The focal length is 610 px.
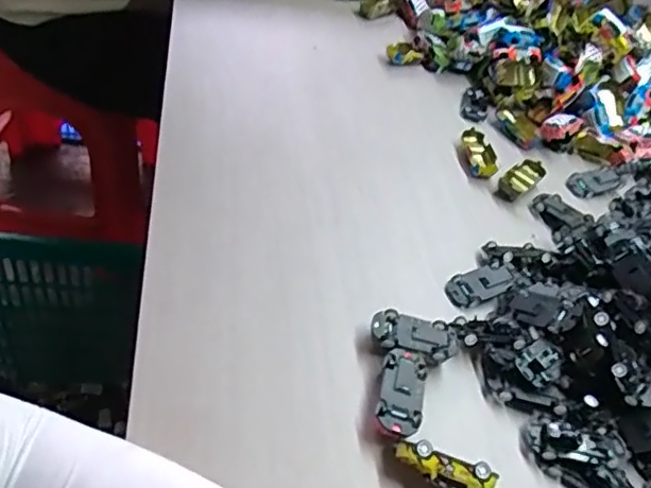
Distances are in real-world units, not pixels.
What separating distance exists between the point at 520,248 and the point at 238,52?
0.364 m

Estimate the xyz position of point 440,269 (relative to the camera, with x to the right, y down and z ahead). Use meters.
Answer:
(0.097, 0.022, 0.517)

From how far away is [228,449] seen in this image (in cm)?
36.9

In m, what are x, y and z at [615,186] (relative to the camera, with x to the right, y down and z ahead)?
(0.302, -0.060, 0.643)

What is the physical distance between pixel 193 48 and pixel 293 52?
123 mm

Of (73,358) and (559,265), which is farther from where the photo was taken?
(73,358)

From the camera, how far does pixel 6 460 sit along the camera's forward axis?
27.0cm

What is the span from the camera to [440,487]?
38.6cm

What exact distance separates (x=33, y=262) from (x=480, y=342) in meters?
0.659

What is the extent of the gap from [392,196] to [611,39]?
37.4 centimetres

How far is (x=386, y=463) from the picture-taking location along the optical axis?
39.4 cm

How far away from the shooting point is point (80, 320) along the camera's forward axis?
0.941 meters

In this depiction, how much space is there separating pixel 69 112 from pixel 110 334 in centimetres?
41.1

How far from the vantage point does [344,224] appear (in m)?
0.522

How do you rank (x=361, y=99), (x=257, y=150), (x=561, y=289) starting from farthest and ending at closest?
(x=361, y=99) → (x=257, y=150) → (x=561, y=289)

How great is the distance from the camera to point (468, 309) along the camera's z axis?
49.3 cm

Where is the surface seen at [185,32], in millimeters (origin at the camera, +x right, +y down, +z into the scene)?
(-153, -231, 657)

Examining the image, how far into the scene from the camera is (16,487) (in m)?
0.269

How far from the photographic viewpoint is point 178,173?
0.518m

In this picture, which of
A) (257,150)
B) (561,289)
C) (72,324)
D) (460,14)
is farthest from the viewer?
(72,324)

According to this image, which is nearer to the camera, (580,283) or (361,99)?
(580,283)

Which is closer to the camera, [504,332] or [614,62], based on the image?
[504,332]

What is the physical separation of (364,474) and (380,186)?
0.275 m
